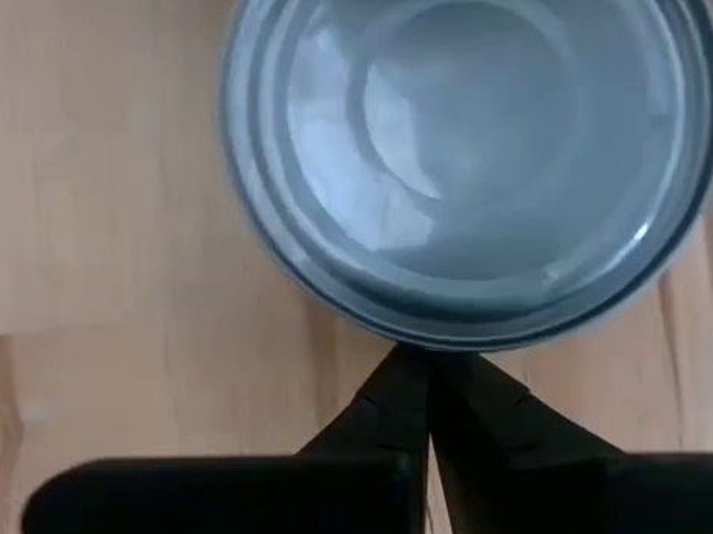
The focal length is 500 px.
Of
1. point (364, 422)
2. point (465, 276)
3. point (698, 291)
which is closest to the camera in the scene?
point (364, 422)

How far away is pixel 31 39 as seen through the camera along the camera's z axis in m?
0.123

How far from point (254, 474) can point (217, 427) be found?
0.087 meters

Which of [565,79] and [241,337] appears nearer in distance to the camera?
[565,79]

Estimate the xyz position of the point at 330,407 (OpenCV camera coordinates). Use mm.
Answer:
(-6, 32, 115)

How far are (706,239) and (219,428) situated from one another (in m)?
0.121

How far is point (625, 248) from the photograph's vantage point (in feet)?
0.272

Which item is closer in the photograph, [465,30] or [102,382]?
[465,30]

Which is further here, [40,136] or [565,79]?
[40,136]

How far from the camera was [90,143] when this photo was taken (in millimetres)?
121

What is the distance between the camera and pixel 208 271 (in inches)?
4.64

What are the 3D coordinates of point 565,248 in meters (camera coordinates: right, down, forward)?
(0.037, -0.003, 0.085)

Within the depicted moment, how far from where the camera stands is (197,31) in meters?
0.120

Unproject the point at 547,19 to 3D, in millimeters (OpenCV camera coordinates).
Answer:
(35, -46, 89)

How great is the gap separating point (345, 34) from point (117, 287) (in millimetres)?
77

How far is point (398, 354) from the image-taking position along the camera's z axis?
0.296 feet

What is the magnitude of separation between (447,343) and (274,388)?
4.8cm

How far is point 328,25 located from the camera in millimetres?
89

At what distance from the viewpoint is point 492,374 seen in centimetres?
8.0

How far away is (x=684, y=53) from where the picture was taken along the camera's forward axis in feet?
0.266

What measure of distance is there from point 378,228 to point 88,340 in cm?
7.6

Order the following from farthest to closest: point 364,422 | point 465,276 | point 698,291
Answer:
1. point 698,291
2. point 465,276
3. point 364,422

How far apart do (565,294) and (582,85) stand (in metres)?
0.039
